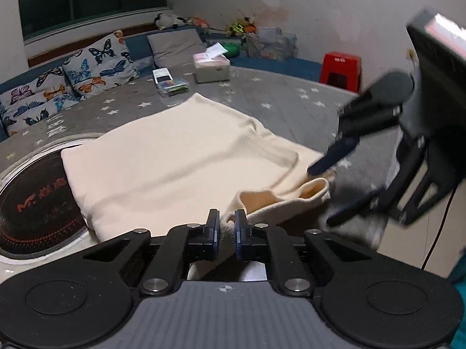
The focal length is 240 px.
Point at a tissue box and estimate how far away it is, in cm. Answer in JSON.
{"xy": [209, 70], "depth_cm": 57.1}
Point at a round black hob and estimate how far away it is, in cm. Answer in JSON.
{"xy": [35, 217], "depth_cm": 22.7}
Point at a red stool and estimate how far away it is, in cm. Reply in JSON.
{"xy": [340, 68], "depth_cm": 164.0}
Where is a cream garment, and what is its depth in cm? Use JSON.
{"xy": [157, 173], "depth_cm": 26.1}
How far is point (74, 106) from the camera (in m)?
0.54
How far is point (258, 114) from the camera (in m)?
0.41
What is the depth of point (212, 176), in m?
0.26
